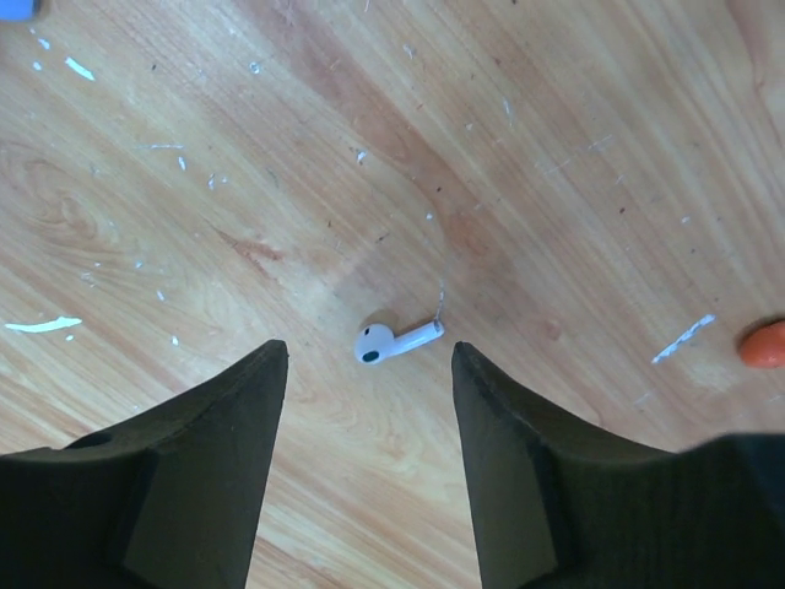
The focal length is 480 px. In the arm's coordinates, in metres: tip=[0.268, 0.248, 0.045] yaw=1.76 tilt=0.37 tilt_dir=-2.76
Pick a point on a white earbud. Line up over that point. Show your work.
White earbud: at (377, 344)
Going straight down, the gripper lands at: (377, 304)
Offset right in the picture ≈ 0.000 m
Offset up in the picture ≈ -0.017 m
Picture right, in the arm's axes = (cos(yaw), sin(yaw)) = (cos(1.76), sin(1.76)) = (-0.188, 0.982)
Picture up, in the arm's axes = (-sin(yaw), cos(yaw)) = (-0.982, -0.188)
Move = offset right × picture right + offset up × picture up = 0.000 × (-0.188, 0.982) + (-0.017) × (-0.982, -0.188) = (0.017, 0.003) m
Goal = tip + move = (0.268, 0.248) + (0.017, 0.003) = (0.285, 0.251) m
Distance to move = √(0.017² + 0.003²) = 0.017 m
Already lined up (within 0.02 m)? 0.017 < 0.02, so yes
